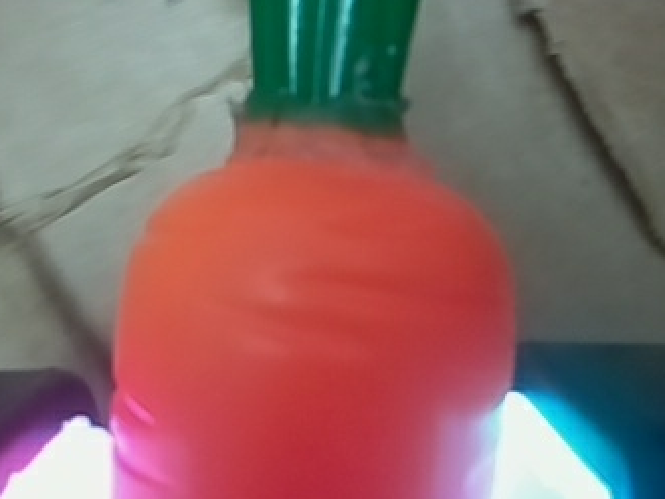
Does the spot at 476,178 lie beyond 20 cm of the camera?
no
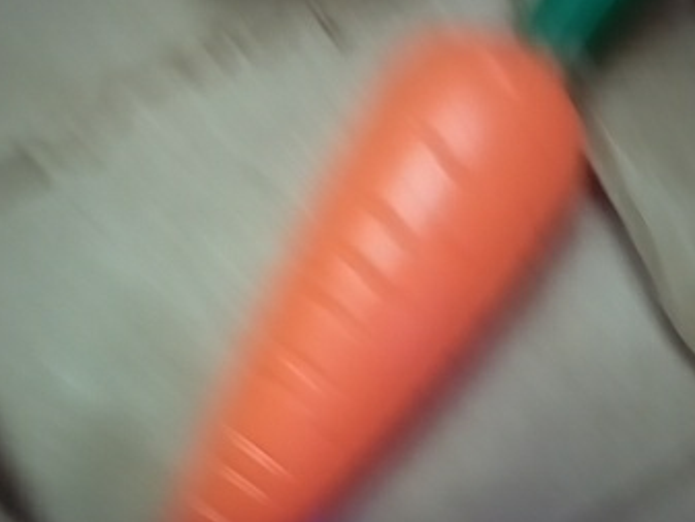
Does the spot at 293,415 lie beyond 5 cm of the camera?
yes
